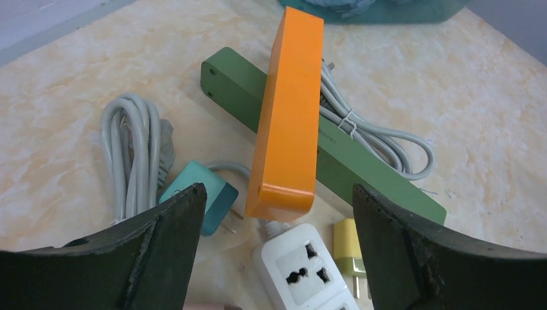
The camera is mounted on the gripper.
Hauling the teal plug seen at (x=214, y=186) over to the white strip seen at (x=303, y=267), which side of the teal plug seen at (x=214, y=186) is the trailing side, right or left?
left
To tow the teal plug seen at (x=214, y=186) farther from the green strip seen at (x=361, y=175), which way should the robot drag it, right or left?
left
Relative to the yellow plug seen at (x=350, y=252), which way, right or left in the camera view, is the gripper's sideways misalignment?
left
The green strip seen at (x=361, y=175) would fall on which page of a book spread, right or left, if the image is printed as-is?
right
